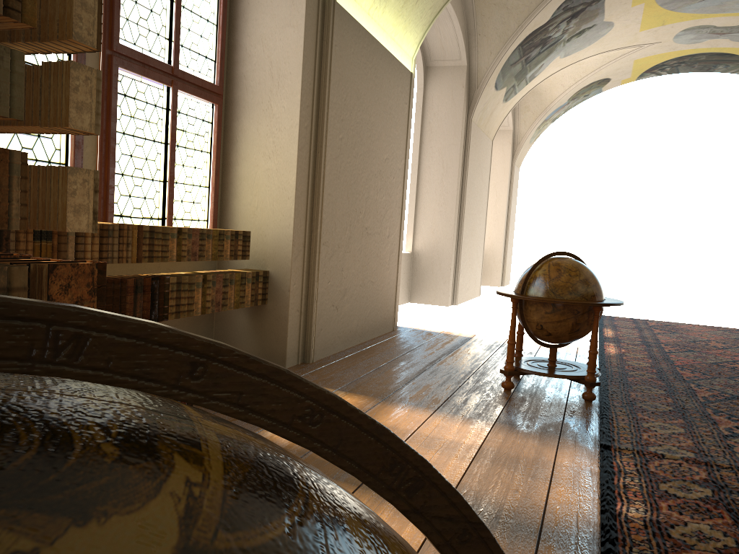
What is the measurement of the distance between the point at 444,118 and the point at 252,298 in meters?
8.86

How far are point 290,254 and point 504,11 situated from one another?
8.93m

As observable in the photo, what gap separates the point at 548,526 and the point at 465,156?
11.8 m

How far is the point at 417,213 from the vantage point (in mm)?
14334

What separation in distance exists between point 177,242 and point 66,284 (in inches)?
107

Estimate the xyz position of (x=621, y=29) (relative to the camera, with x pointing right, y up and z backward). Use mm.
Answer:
(6351, 6565, -16159)

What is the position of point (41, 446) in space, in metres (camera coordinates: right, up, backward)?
(-0.15, -0.07, -0.30)

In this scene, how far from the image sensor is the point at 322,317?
7.39m

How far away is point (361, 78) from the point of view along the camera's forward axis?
25.8 ft

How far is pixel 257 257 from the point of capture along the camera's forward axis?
686 cm

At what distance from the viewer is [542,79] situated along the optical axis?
17.2m

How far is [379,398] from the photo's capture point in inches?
230

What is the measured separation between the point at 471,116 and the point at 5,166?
12.9 m

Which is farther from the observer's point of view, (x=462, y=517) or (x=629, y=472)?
(x=629, y=472)

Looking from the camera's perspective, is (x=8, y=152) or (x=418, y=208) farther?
(x=418, y=208)

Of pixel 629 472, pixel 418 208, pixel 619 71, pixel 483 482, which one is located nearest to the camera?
pixel 483 482

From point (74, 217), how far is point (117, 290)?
84.8 inches

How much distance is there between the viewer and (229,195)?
6.92 metres

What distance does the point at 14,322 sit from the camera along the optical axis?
347 millimetres

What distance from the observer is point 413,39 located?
9467 millimetres

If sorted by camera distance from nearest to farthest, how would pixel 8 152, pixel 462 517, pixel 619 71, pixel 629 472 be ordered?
pixel 462 517 → pixel 8 152 → pixel 629 472 → pixel 619 71

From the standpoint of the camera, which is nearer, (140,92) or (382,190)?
(140,92)

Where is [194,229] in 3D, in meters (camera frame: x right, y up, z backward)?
(-1.50, 0.52, -5.50)
